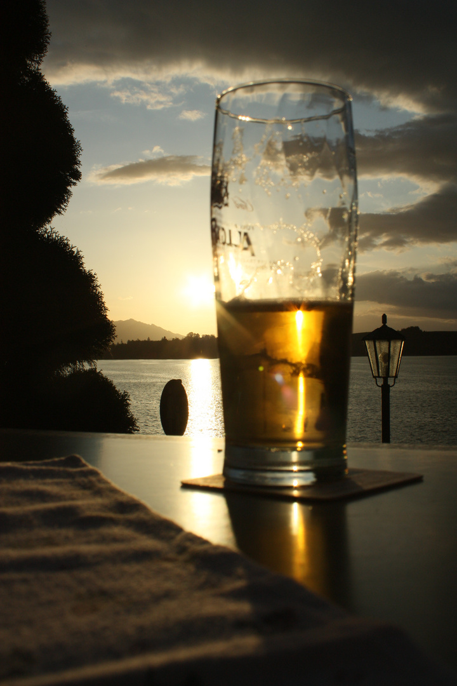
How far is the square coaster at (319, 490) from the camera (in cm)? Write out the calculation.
Edge pixels: (182, 487), (423, 476)
Actual size ≈ 21.7 cm
Apparent size = √((423 - 182)² + (487 - 476)²) = 241 px
Focal length ≈ 560 px
Depth = focal length · actual size / apparent size = 560 · 21.7 / 241 = 50.4 cm
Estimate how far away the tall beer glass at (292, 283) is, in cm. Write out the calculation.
Edge pixels: (282, 81), (282, 486)
Actual size ≈ 39.3 cm
Apparent size = 486 - 81 = 405 px
Depth = focal length · actual size / apparent size = 560 · 39.3 / 405 = 54.3 cm
